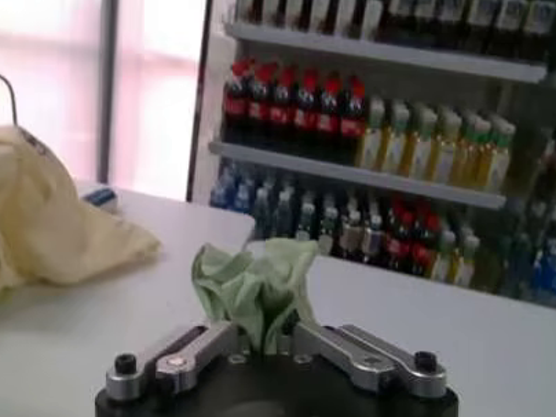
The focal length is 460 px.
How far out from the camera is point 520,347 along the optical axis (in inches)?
20.60

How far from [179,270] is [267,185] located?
99.3cm

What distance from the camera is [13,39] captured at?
6.666 feet

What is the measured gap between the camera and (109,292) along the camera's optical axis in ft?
1.545

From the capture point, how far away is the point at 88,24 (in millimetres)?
1992

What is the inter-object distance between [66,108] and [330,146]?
4.666 feet

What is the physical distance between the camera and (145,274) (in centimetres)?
51.4

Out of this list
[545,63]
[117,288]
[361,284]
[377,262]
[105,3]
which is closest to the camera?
[117,288]

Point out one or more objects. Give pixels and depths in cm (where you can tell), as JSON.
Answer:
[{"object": "yellow garment", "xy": [25, 214], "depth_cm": 43.4}, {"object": "pinched fabric", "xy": [253, 288]}]

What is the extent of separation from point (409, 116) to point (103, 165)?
151.7cm

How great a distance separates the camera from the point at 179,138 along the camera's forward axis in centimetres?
220.7

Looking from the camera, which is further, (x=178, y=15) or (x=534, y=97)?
(x=178, y=15)

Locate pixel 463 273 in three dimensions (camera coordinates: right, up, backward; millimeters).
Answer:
(562, -198, -1450)

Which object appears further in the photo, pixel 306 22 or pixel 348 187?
pixel 348 187

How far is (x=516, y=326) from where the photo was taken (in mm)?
561

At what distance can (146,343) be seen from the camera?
1.352 ft

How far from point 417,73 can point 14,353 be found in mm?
1543

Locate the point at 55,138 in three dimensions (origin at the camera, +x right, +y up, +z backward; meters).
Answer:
(-1.119, 0.353, -2.178)
